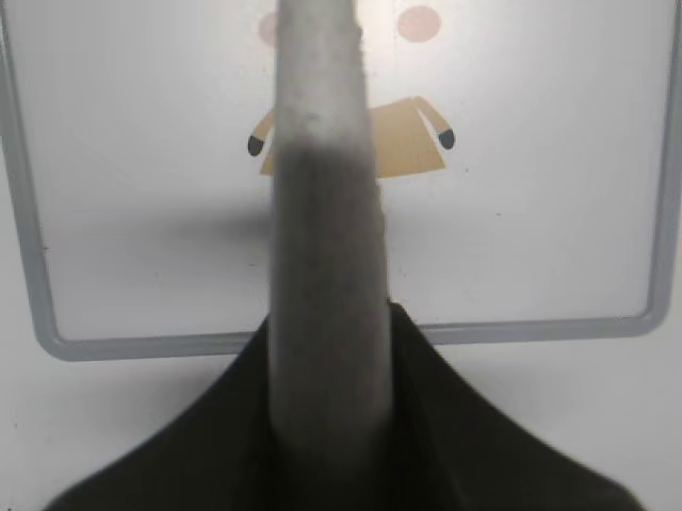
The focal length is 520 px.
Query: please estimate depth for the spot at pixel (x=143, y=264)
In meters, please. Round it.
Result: Depth: 0.18 meters.
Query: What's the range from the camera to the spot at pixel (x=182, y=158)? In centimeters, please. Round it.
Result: Its depth is about 17 centimeters.
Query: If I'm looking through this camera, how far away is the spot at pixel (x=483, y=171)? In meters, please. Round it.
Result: Around 0.17 meters.
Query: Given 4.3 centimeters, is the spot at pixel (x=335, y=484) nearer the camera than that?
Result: no
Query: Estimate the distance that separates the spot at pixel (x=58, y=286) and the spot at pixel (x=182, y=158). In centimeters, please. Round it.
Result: Close to 6 centimeters.
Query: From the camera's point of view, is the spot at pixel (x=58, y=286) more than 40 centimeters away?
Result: no
